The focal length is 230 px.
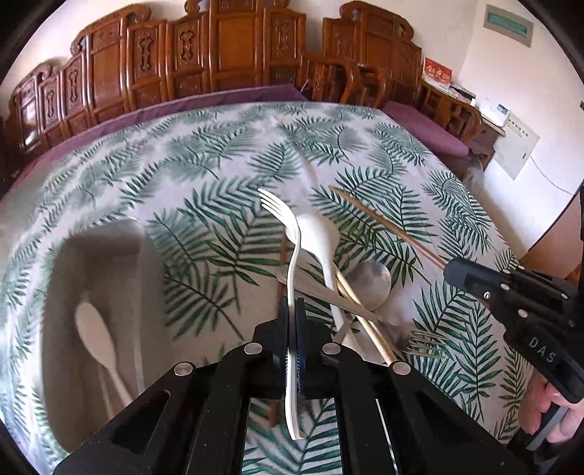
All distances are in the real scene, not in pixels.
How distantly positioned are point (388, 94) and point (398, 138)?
309 millimetres

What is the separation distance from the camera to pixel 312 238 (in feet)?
0.685

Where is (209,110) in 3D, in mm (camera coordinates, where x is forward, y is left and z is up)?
(439, 198, 333)

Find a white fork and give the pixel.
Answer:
[292,278]

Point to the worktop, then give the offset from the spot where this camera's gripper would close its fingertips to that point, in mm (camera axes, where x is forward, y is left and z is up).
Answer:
(219, 154), offset (192, 115, 185)

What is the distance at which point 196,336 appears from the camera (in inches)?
6.63

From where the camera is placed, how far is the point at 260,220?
0.247m

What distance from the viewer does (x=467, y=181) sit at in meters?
1.172

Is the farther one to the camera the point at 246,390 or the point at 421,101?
the point at 421,101

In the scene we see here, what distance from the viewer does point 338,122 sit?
440 mm

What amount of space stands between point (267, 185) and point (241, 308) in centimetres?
16.7

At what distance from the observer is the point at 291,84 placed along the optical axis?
946 mm

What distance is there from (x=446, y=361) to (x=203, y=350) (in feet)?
0.762

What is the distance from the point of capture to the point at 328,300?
193mm

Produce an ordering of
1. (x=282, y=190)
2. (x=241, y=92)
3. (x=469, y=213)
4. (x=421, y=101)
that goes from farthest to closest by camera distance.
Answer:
(x=421, y=101), (x=241, y=92), (x=469, y=213), (x=282, y=190)

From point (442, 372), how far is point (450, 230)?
21.1 cm

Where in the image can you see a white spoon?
[96,336]

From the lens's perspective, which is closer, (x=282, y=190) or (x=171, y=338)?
(x=171, y=338)

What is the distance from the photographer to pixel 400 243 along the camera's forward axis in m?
0.250

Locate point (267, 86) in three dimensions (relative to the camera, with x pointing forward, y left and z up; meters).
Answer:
(0.934, 0.125, 0.839)
